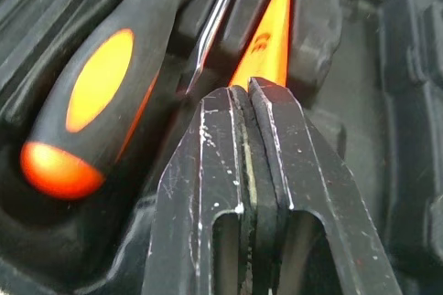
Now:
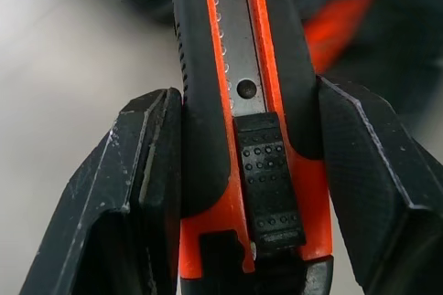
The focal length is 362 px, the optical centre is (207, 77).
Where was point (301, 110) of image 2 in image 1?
moved
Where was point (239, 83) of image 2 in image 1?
moved
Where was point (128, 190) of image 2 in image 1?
on the gripper
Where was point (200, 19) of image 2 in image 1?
moved
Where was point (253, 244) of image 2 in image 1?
moved
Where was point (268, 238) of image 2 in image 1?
moved
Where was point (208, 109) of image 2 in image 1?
moved
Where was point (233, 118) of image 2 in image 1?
moved
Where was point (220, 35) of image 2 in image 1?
moved
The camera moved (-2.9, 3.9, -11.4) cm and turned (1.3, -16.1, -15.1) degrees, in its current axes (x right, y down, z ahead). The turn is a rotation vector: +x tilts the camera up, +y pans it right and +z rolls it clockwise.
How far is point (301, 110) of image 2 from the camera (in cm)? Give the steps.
In image 1: it moved, so can't triangulate
Estimated depth ≈ 9.2 cm
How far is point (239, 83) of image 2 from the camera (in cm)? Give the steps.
In image 1: it moved, so can't triangulate
Estimated depth ≈ 9.5 cm
